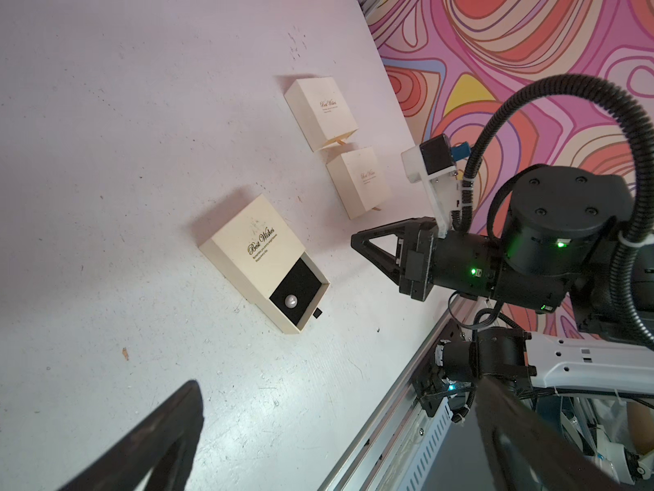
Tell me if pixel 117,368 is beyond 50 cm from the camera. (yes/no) no
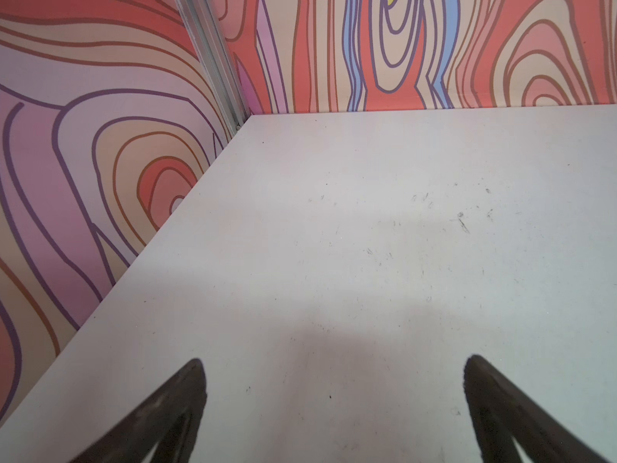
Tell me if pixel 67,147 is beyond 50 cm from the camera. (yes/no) no
